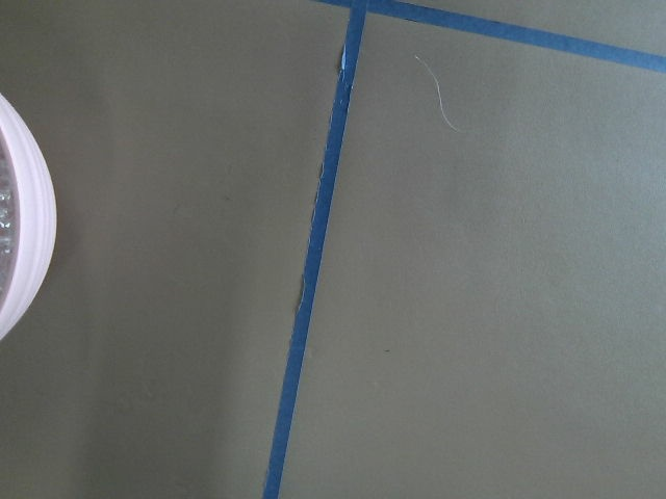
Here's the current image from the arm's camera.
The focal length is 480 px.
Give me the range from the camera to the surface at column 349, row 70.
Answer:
30.8 centimeters
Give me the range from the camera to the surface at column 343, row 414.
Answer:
32.4 centimeters
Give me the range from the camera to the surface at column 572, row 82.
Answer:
31.5 centimeters
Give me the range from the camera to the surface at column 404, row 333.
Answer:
32.2 centimeters
